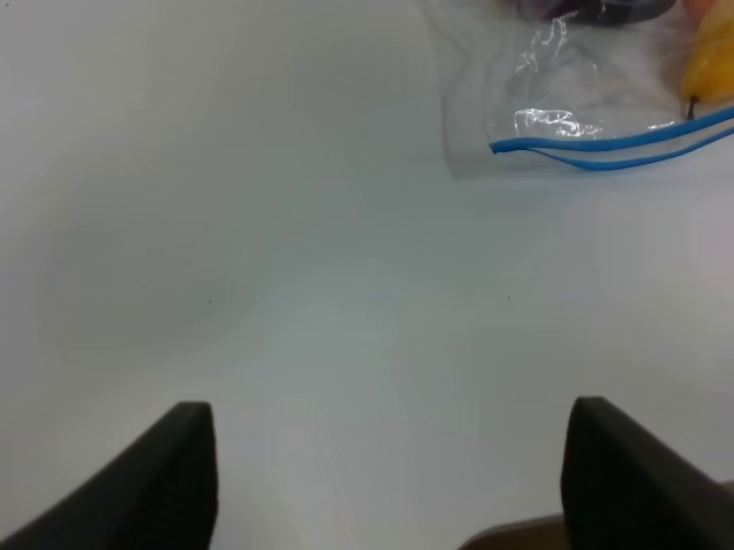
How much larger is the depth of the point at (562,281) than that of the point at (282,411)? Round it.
6 cm.
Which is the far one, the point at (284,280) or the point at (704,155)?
The point at (704,155).
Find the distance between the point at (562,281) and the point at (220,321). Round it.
21 cm.
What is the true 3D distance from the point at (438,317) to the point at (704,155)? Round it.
24 cm.
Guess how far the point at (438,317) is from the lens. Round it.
41 cm.
